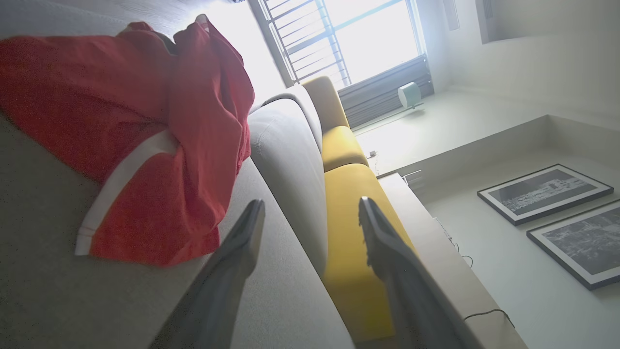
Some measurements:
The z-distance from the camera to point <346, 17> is 3.2 m.
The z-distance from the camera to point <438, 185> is 1.9 m.
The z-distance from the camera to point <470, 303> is 0.9 m.
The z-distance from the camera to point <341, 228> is 1.1 m.
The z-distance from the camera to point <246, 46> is 2.2 m.
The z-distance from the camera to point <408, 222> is 1.4 m.
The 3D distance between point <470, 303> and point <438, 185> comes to 1.2 m.
